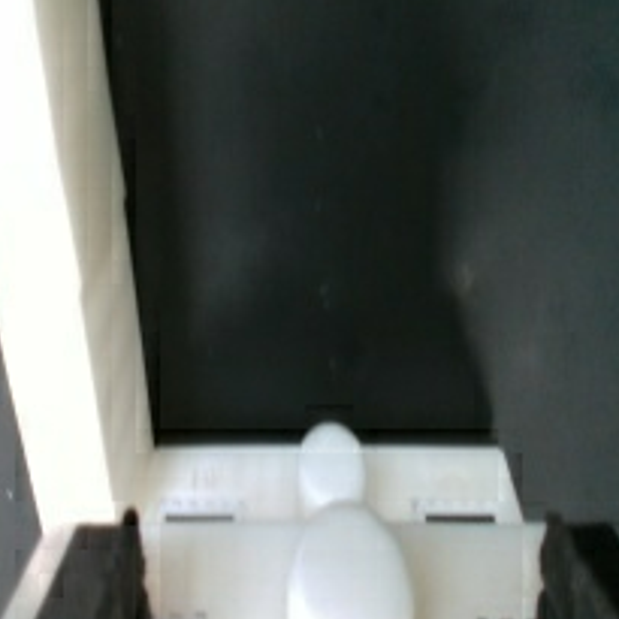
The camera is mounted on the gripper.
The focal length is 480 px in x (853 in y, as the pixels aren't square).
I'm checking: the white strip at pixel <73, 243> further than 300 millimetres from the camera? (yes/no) no
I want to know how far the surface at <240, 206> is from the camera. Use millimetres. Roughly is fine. 134 millimetres
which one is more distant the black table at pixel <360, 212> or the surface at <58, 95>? the black table at pixel <360, 212>
